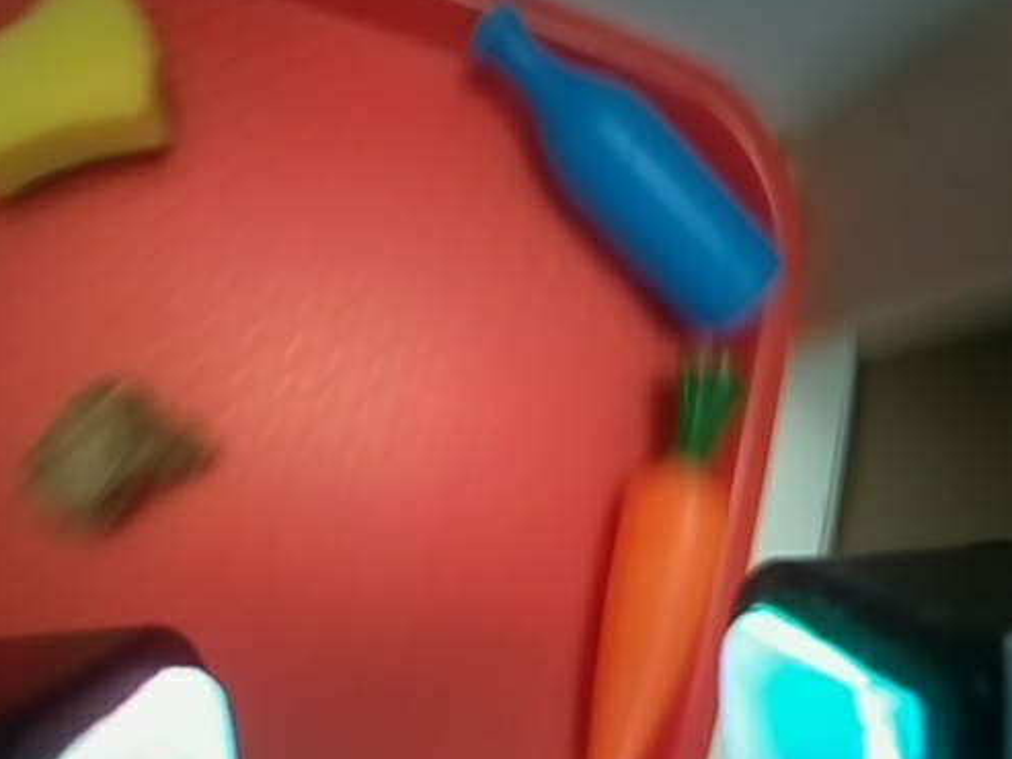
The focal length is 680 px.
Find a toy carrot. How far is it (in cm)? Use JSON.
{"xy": [672, 515], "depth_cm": 19.3}
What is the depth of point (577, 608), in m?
0.21
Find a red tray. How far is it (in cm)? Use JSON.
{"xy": [347, 275], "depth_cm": 20.2}
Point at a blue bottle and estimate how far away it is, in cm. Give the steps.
Position in the image: (618, 156)
Edges: (486, 15), (755, 311)
Span in the image = √((755 − 486)² + (311 − 15)²) = 400 px
Physical span ≈ 11.9 cm
Distance = focal length × physical span ÷ span in the image = 680 × 11.9 ÷ 400 = 20.2 cm
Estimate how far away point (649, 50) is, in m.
0.21
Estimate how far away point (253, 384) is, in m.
0.19
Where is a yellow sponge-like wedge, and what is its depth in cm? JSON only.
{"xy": [56, 91], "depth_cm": 16.9}
